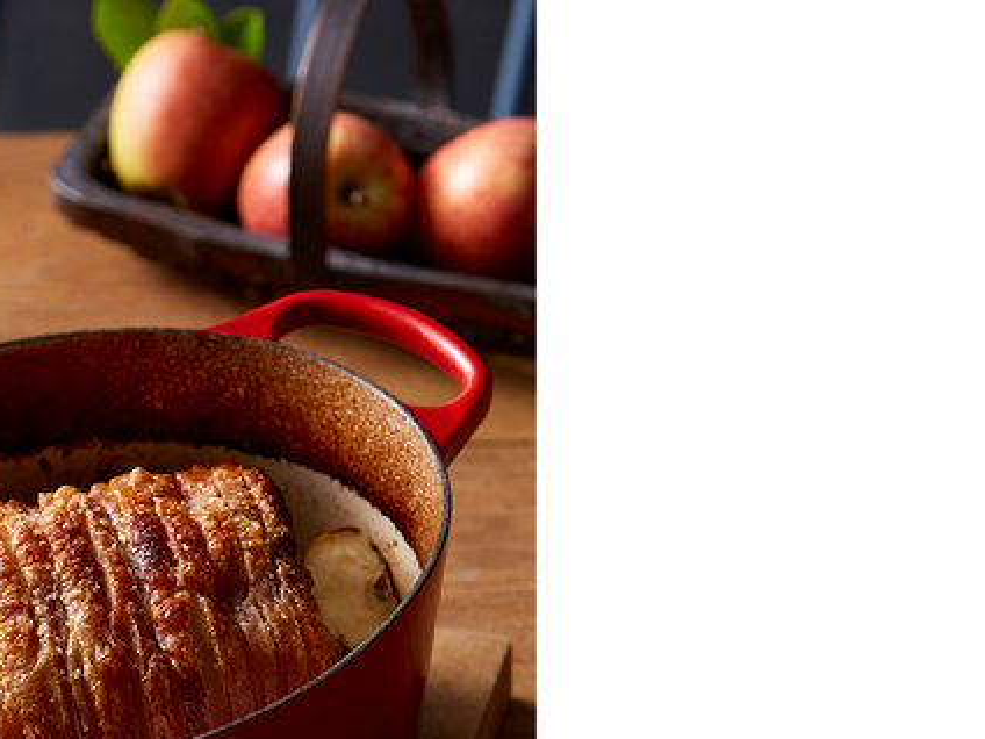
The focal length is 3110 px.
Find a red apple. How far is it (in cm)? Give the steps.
Pixel: (189, 119)
Endpoints: (133, 194), (238, 52)
Apparent size = sqrt((238 - 133)^2 + (194 - 52)^2) = 177 px
True size: about 9.5 cm
Depth = focal length * true size / apparent size = 3110 * 9.5 / 177 = 166.9 cm
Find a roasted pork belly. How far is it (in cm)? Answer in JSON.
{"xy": [103, 619], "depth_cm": 110.4}
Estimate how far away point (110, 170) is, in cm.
175.7
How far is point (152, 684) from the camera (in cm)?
109.4
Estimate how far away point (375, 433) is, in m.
1.207
